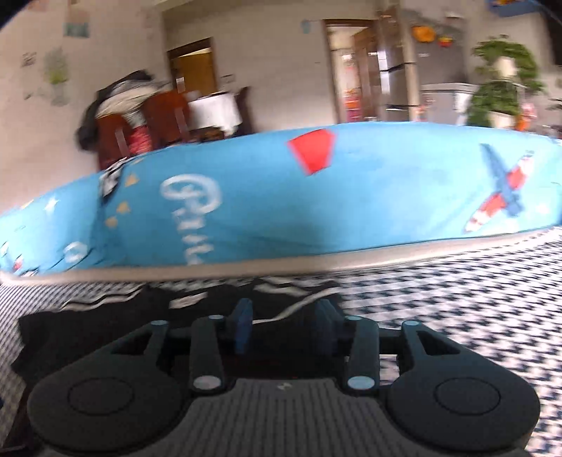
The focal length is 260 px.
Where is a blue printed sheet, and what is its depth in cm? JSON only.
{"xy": [342, 187], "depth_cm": 32.4}
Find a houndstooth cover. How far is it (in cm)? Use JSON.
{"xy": [496, 300], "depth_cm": 21.2}
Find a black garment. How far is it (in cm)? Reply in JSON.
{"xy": [86, 134], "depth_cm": 122.5}
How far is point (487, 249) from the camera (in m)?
0.284
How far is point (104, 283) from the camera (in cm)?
36.3
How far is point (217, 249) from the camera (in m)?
0.361
